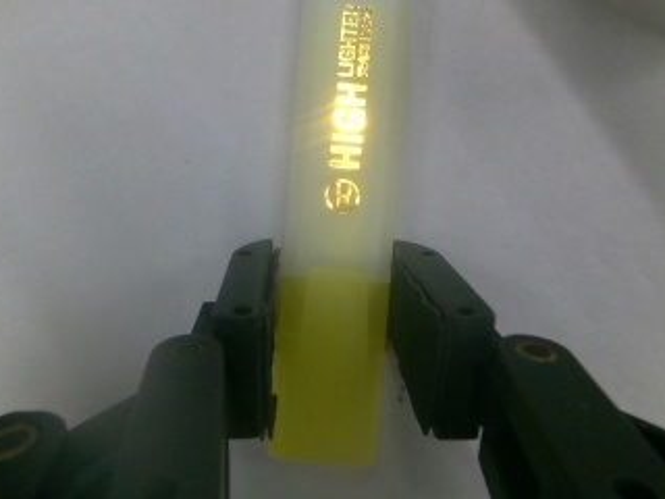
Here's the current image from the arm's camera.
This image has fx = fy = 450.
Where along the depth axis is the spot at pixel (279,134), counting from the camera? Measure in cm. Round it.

11 centimetres

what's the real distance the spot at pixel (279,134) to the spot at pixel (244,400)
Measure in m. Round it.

0.07 metres

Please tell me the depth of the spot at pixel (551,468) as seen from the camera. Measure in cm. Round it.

5 centimetres

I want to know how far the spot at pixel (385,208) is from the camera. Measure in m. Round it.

0.09 metres

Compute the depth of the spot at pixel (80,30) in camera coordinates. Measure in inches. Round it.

4 inches

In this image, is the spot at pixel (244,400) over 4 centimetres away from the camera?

yes

